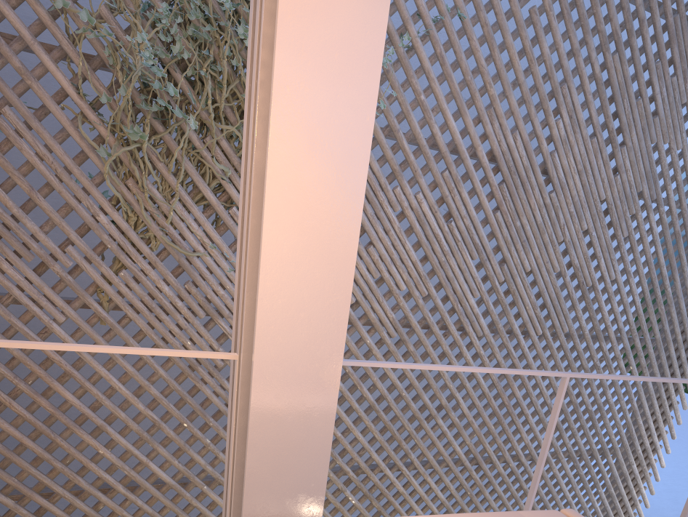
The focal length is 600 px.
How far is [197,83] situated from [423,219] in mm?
1069

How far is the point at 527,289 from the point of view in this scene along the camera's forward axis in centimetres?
329

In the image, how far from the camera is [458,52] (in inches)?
115

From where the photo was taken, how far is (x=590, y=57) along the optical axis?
3270 millimetres

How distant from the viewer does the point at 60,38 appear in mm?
2245

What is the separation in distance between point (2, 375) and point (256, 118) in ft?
5.83

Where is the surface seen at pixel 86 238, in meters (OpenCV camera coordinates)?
(-1.43, -0.09, 3.64)

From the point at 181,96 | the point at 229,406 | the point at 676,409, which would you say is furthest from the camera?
the point at 676,409

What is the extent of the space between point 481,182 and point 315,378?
91.4 inches

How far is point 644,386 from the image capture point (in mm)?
3980

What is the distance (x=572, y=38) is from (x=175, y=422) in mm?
2946

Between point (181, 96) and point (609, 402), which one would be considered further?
point (609, 402)

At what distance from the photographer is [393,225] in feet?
9.42

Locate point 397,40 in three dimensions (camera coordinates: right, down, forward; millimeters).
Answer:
(209, -772, 2783)

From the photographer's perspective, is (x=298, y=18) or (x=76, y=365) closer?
(x=298, y=18)

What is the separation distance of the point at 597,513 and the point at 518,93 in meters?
2.84

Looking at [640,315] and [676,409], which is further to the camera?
[676,409]

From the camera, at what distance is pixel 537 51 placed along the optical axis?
4.55 meters

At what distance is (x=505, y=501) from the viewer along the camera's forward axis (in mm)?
3462

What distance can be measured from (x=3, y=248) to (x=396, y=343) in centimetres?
169

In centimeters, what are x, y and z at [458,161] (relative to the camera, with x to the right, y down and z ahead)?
(52, -40, 306)

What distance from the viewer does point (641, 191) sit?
3587 mm

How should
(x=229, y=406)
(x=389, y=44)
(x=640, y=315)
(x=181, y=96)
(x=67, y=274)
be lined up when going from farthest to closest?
1. (x=640, y=315)
2. (x=389, y=44)
3. (x=181, y=96)
4. (x=67, y=274)
5. (x=229, y=406)
